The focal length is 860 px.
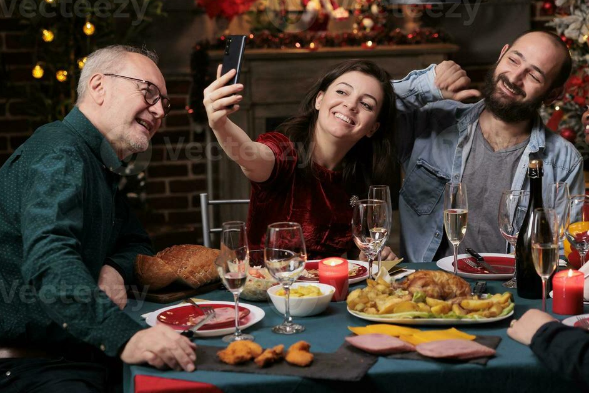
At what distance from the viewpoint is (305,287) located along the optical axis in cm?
191

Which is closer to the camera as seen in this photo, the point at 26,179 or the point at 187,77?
the point at 26,179

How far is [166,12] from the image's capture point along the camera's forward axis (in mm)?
5264

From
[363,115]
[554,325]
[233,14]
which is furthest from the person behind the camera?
[233,14]

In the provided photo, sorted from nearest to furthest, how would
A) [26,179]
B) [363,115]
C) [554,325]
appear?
[554,325], [26,179], [363,115]

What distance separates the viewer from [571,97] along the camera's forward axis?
469 cm

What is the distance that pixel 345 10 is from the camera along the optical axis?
5219mm

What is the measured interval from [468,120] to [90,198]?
132 cm

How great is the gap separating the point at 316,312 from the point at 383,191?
40cm

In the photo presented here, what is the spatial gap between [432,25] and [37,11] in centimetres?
241

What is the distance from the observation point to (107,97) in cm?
216

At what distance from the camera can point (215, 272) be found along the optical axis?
6.80 feet

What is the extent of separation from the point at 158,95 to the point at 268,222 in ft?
2.00

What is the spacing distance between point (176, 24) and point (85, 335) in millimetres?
3880

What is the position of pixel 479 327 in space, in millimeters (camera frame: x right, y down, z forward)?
(383, 270, 1767)

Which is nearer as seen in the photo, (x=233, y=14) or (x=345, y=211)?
(x=345, y=211)

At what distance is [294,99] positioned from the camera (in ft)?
17.1

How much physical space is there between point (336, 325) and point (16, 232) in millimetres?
790

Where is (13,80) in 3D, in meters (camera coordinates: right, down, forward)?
(-1.68, -0.69, 5.18)

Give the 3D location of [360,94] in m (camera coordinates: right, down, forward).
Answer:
(0.19, -0.30, 2.50)

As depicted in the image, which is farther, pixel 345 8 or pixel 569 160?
pixel 345 8

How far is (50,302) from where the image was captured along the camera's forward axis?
1.70 metres

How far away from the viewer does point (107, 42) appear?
4780mm
